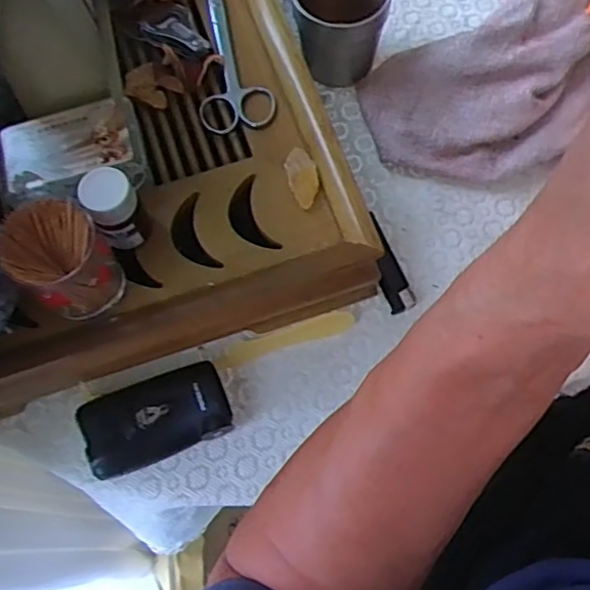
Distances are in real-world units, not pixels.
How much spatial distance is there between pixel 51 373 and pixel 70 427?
0.152 feet

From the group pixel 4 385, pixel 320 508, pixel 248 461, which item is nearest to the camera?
pixel 320 508

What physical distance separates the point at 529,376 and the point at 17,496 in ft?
1.33

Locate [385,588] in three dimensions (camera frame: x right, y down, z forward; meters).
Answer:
(0.041, 0.134, 0.290)

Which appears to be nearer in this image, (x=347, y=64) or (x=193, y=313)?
(x=193, y=313)

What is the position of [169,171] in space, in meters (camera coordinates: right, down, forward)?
(-0.079, -0.078, 0.404)

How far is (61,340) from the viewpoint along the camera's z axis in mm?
374

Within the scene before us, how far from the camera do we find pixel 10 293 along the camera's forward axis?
338mm

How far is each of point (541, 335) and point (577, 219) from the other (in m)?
0.04

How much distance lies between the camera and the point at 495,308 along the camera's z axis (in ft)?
0.63

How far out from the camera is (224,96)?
16.55 inches

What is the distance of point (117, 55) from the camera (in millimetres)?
433

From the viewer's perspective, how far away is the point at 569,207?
0.541ft

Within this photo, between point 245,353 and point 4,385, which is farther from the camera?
point 245,353

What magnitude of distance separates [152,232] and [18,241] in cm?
7.8

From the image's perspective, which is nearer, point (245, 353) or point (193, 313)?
point (193, 313)

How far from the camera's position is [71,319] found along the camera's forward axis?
0.36m

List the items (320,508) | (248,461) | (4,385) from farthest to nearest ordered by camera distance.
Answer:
1. (248,461)
2. (4,385)
3. (320,508)

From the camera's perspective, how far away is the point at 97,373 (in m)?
0.40

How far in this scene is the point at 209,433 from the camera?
39.6 cm

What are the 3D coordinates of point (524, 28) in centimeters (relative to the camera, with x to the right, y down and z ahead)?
(15.9, -18.4, 44.3)

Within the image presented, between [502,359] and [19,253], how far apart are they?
0.817 feet

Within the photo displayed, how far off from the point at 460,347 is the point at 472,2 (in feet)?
1.40
